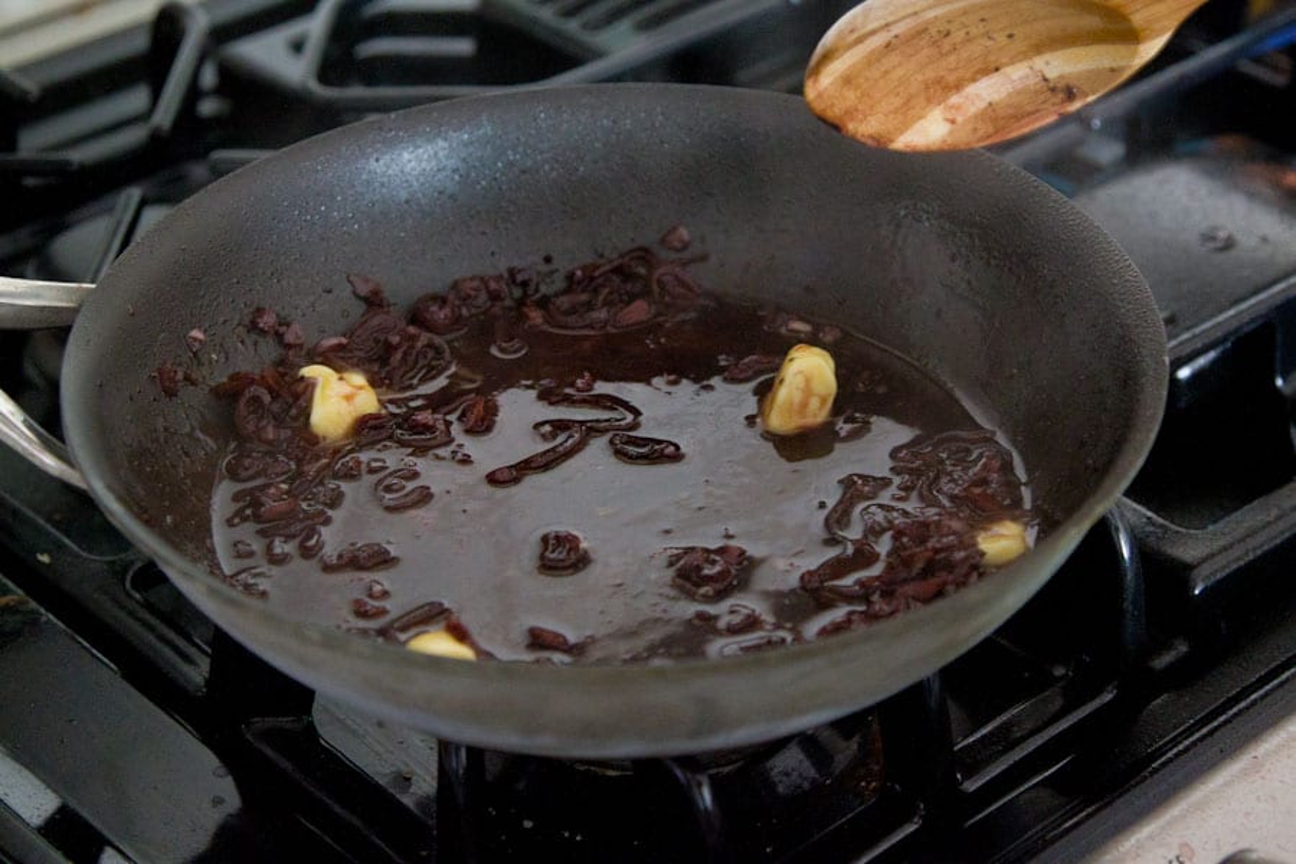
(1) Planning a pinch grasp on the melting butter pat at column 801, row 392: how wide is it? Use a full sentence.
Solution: From the image, the width of the melting butter pat at column 801, row 392 is estimated at 0.015 m.
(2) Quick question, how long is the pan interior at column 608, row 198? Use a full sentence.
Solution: The real-world length of the pan interior at column 608, row 198 comes to approximately 0.258 m.
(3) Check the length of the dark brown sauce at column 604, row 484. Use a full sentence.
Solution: Measured along its longest side, the dark brown sauce at column 604, row 484 is about 0.181 m.
